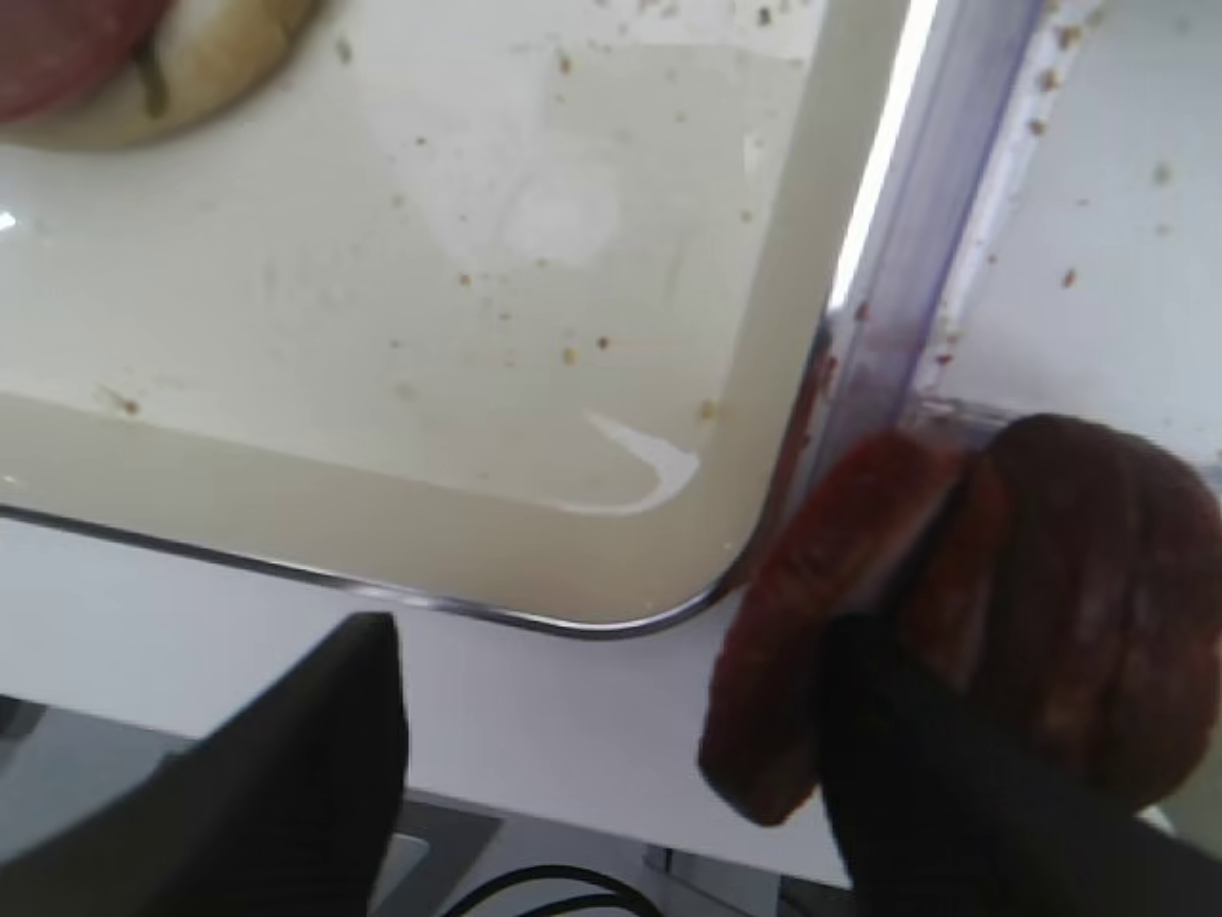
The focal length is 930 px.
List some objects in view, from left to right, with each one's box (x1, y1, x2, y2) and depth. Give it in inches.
- red round object: [0, 0, 170, 122], 4.8 in
- cream metal tray: [0, 0, 909, 634], 6.3 in
- brown sausage: [699, 432, 964, 825], 4.7 in
- brown sausage: [897, 457, 1014, 692], 4.4 in
- brown sausage: [970, 416, 1140, 778], 4.3 in
- brown sausage: [1094, 437, 1222, 810], 4.3 in

